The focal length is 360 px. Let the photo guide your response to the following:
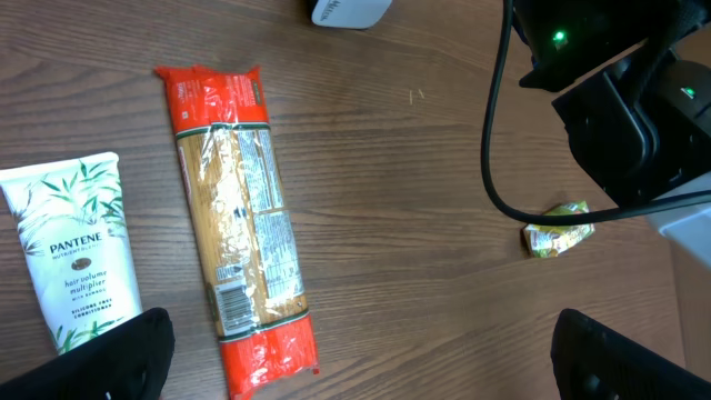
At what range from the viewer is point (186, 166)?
31.0 cm

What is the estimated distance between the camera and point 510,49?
579 millimetres

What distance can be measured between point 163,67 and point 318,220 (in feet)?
0.666

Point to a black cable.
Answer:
[488, 122]

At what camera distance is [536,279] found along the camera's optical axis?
1.798 feet

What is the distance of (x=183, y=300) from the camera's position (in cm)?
31.6

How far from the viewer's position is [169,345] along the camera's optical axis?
0.314 feet

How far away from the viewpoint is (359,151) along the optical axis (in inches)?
16.54

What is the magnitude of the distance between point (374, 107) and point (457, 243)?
8.16 inches

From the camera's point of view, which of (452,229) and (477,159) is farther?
(477,159)

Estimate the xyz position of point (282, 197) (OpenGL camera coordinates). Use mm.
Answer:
(-70, 4, -344)

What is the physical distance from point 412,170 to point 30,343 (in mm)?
392

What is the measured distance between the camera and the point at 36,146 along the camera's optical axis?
0.910ft

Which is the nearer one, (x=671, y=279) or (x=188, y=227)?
(x=188, y=227)

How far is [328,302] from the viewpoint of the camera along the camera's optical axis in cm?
38.2

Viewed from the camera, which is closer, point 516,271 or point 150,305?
point 150,305

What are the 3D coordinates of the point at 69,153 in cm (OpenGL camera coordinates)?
(-23.0, 3.8, -28.7)

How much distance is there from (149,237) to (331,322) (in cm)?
19.4
